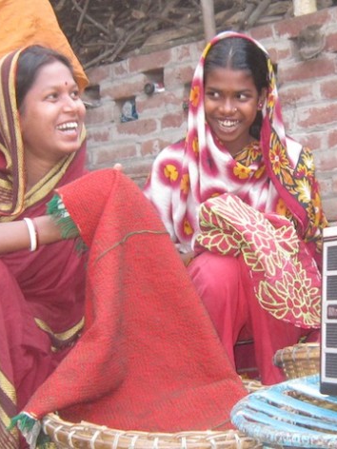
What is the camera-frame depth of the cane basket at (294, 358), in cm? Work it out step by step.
Edges: (273, 361), (320, 361)
Real span across the line of sight: about 10.3 cm
Span in pixels = 320 - 273 = 47 px
Focal length: about 840 px
Distance = focal length * real span / span in pixels = 840 * 10.3 / 47 = 184.1 cm
